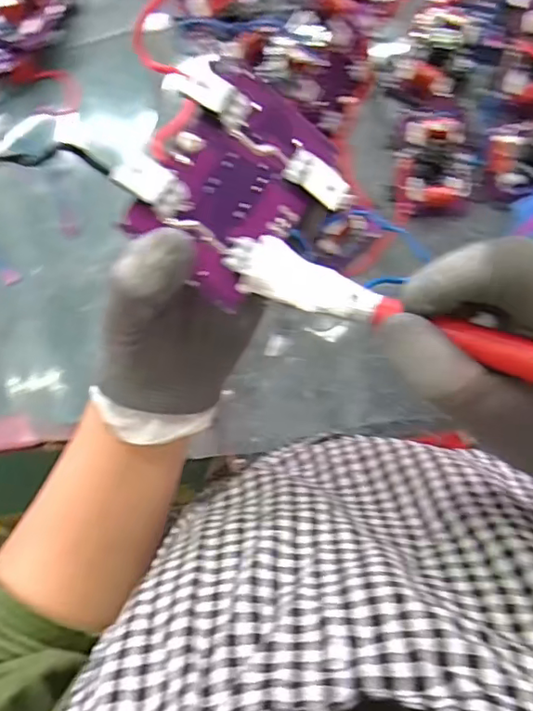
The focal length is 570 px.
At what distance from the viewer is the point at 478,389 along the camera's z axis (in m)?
0.205

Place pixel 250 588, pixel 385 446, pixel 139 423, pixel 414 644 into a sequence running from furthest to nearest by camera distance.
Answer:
pixel 385 446, pixel 139 423, pixel 250 588, pixel 414 644

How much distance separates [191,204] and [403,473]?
7.18 inches

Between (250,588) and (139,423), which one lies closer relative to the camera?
(250,588)

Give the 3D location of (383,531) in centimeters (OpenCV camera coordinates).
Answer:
(5.7, 8.5, 27.5)

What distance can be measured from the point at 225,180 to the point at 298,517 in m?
0.162

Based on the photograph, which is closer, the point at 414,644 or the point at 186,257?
the point at 414,644

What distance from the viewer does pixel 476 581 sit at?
230 millimetres

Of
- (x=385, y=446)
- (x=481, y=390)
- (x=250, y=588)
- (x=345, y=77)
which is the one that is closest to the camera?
(x=481, y=390)

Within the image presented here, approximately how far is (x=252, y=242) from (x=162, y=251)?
0.141 ft

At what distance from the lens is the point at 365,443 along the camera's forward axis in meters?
0.351

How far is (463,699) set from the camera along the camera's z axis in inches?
6.34

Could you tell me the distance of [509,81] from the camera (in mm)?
509

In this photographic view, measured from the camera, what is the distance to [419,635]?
18.6 cm

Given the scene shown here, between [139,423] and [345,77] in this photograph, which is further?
[345,77]

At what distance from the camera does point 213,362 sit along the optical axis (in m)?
0.305

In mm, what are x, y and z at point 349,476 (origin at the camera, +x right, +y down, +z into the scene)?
(48, 70, 331)

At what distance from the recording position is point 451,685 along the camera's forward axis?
0.554 ft

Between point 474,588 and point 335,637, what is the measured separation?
0.069m

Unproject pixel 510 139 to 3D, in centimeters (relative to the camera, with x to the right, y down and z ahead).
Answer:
(21.7, -19.2, 50.8)

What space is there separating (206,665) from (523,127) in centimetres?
51.4

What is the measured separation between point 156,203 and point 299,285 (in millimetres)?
70

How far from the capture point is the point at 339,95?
529 millimetres
